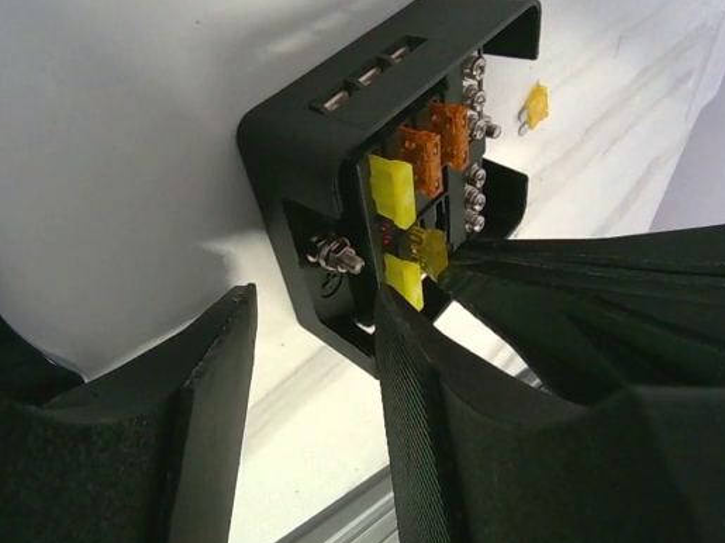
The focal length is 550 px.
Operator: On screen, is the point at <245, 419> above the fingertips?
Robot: no
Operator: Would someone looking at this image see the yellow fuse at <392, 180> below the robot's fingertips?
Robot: no
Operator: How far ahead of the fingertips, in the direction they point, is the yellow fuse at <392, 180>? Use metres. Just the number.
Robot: 0.009
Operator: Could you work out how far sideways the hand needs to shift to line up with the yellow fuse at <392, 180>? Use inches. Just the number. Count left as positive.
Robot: -1.0
